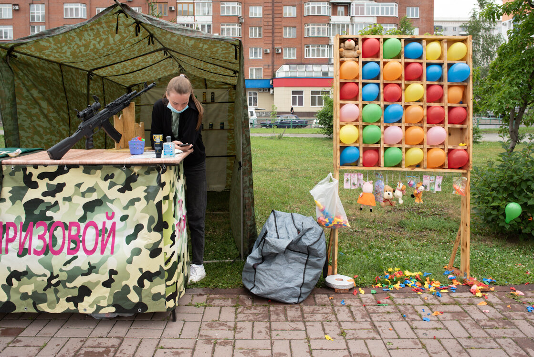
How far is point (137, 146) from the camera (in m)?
3.52
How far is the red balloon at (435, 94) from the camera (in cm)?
393.6
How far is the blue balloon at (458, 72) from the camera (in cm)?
385.2
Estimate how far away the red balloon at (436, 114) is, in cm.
392.7
